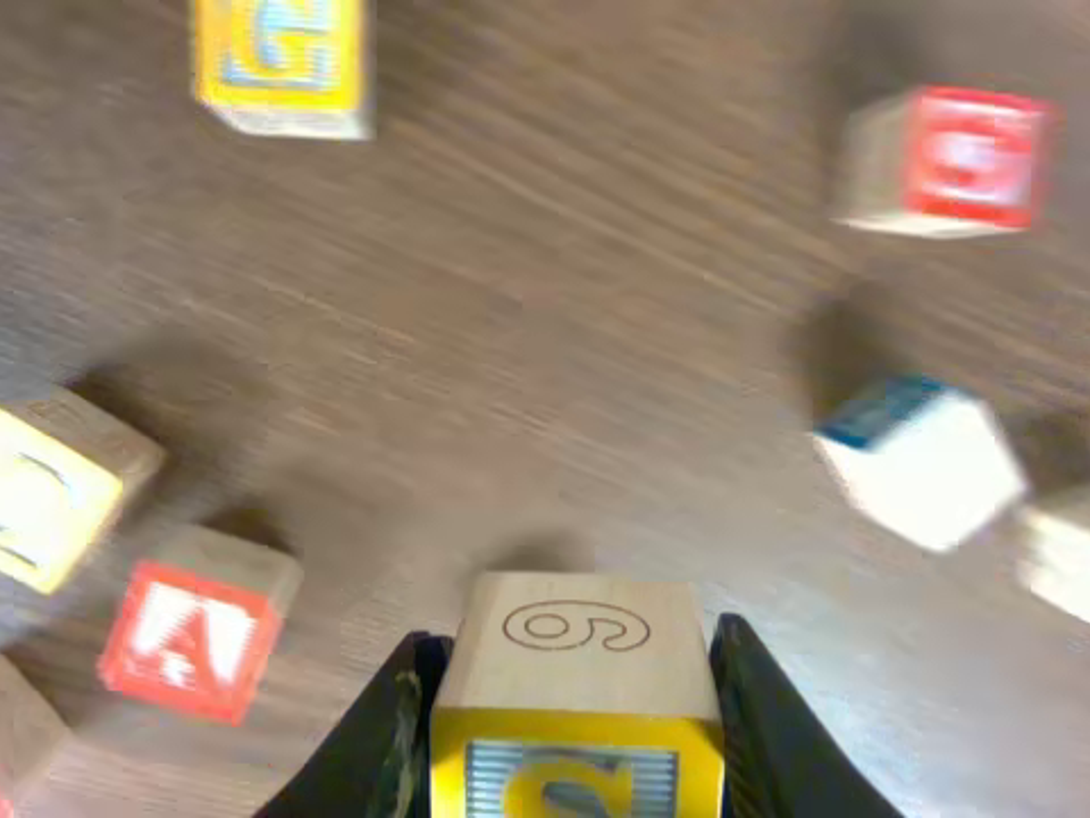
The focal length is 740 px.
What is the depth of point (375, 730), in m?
0.068
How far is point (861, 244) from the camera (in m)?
0.208
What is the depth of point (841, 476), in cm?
21.7
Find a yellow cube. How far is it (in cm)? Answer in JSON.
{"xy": [278, 46], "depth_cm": 14.9}
